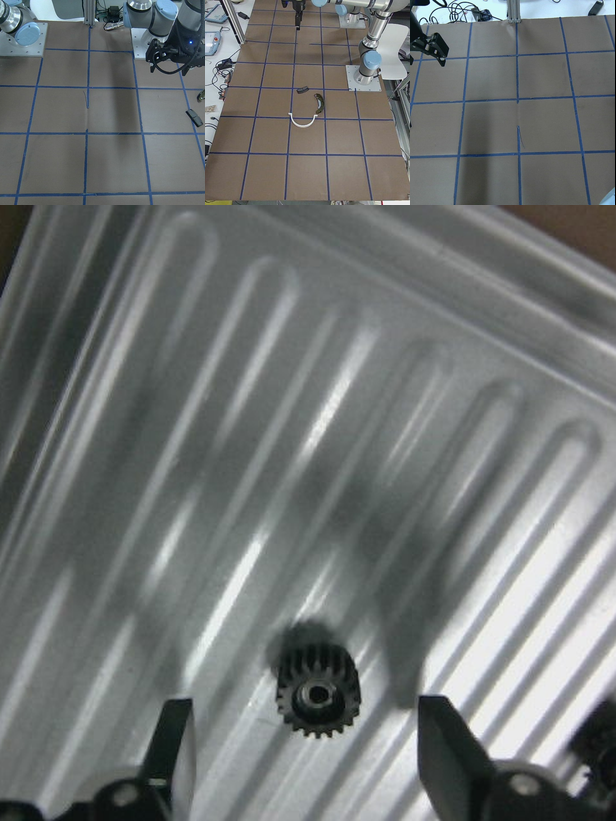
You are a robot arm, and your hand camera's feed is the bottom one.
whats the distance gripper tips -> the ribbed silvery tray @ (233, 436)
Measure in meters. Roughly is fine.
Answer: About 0.08 meters.
